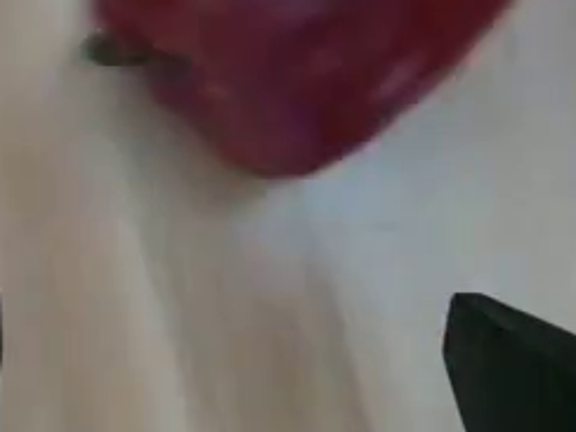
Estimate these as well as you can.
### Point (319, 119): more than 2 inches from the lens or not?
yes

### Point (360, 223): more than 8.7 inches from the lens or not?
no

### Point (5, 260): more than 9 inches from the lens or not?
no

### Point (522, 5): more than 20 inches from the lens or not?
no

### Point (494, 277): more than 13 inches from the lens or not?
no

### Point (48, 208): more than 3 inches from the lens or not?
yes

